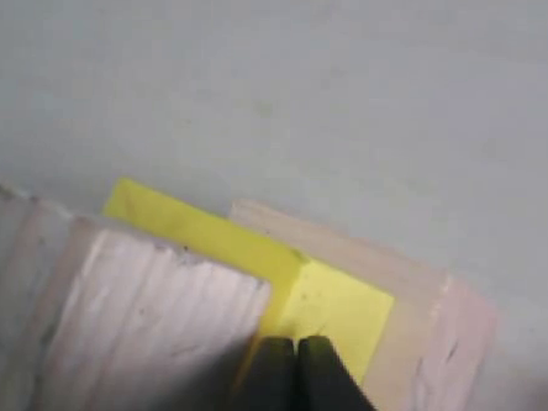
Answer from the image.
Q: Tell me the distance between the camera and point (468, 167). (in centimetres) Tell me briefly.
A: Estimated at 25.2 cm.
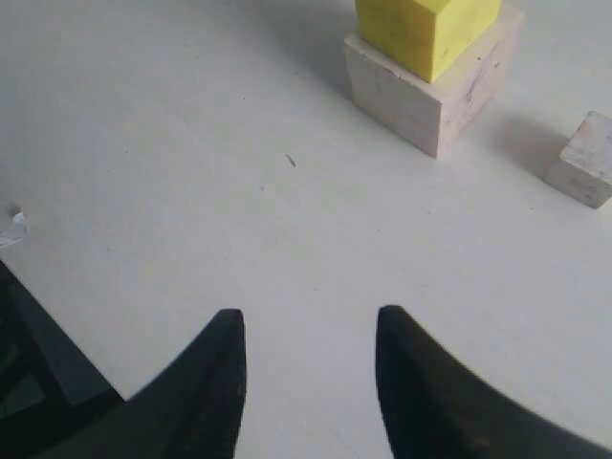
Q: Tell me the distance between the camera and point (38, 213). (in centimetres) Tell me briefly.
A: Estimated at 42.2 cm.
